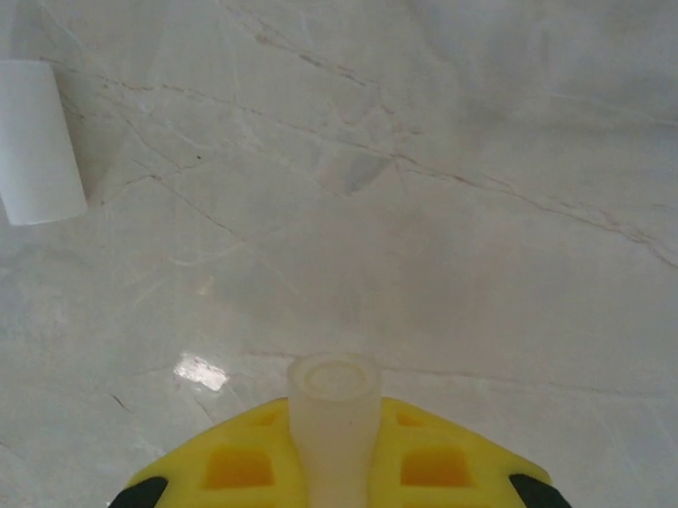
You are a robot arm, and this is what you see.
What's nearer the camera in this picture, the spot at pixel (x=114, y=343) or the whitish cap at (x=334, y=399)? the whitish cap at (x=334, y=399)
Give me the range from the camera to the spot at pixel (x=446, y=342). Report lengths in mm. approx. 109mm
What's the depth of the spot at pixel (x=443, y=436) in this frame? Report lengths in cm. approx. 7cm
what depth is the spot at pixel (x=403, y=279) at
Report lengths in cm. approx. 10cm
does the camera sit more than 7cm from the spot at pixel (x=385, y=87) yes
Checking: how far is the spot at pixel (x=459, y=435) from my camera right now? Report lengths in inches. approx. 3in
